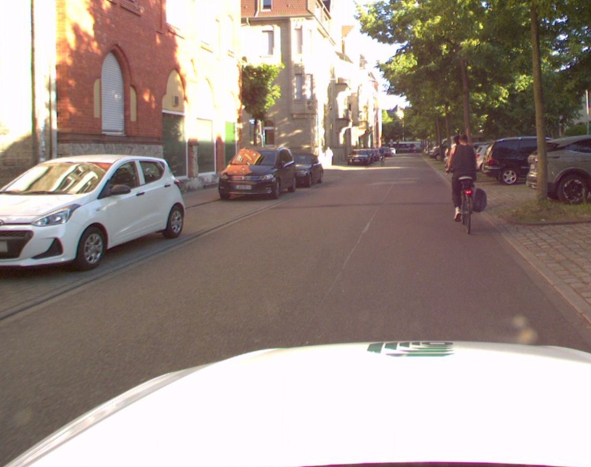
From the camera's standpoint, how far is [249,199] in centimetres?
1680

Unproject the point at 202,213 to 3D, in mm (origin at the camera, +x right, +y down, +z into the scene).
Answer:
(-2153, -541, 13655)

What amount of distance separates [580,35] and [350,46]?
4505 cm

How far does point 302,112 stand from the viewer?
135 ft

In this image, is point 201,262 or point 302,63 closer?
point 201,262

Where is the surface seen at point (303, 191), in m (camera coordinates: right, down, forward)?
(0.36, -1.51, 19.61)

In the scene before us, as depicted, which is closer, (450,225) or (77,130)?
(450,225)

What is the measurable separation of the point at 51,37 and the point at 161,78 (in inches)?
202

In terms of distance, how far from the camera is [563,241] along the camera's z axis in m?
7.22

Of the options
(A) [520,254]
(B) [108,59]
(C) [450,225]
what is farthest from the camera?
(B) [108,59]

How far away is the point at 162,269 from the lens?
7.61 meters

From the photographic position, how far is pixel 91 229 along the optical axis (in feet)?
25.7

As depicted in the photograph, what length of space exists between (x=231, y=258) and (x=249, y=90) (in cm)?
2364

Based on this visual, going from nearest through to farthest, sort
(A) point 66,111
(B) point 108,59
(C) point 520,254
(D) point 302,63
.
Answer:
(C) point 520,254 → (A) point 66,111 → (B) point 108,59 → (D) point 302,63

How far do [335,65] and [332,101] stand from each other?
4317 millimetres

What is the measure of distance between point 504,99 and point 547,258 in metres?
35.0

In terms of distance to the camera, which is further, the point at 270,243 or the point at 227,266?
the point at 270,243

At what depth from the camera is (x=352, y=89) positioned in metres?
60.9

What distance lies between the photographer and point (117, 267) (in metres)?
8.03

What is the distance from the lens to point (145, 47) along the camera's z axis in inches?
630

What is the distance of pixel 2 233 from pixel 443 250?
560cm

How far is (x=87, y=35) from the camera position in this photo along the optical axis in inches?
526

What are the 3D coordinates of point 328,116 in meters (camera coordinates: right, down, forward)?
(3.07, -10.55, 47.70)
